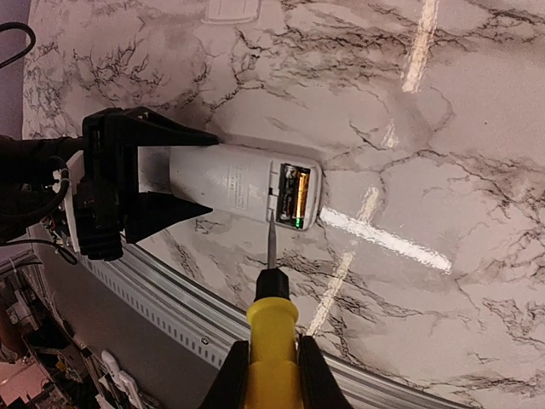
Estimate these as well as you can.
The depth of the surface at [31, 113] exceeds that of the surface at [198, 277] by 117 mm.
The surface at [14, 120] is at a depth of 472 mm.
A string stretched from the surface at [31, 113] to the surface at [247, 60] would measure 489 mm.
